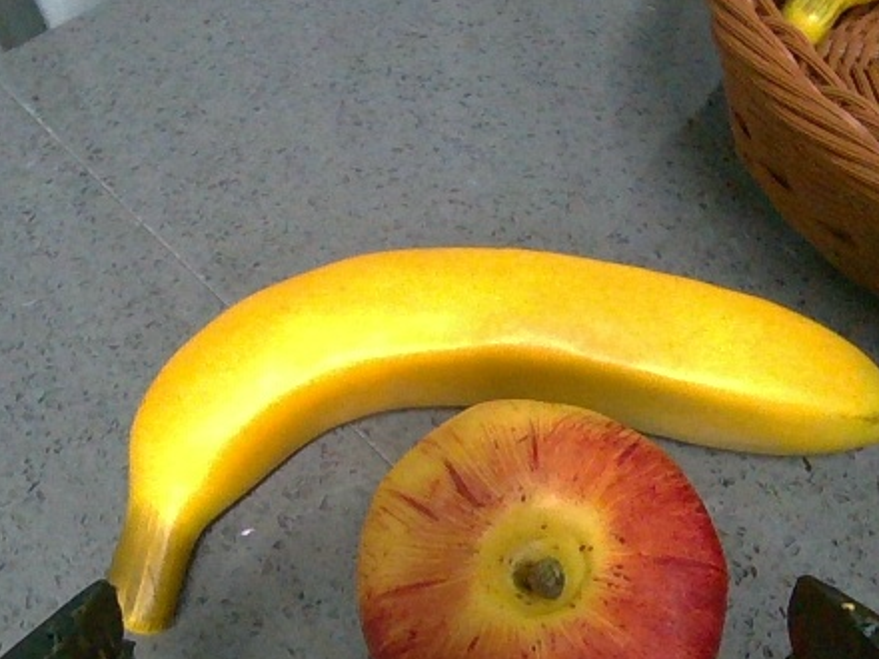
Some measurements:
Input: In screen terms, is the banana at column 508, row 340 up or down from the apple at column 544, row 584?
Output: up
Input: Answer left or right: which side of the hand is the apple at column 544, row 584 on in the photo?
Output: right
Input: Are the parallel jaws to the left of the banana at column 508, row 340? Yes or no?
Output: yes
